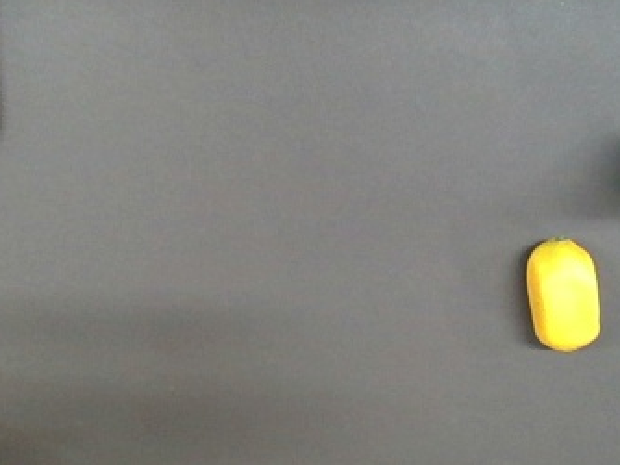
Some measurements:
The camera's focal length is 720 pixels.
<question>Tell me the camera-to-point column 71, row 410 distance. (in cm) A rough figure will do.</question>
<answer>57 centimetres</answer>
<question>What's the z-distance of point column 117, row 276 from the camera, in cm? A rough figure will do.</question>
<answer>55 centimetres</answer>
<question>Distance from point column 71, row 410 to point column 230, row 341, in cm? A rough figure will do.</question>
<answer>15 centimetres</answer>
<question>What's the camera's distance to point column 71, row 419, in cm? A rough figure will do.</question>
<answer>57 centimetres</answer>
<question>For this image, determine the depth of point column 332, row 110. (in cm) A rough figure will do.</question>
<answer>52 centimetres</answer>
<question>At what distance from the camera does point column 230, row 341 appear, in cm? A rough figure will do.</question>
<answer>56 centimetres</answer>
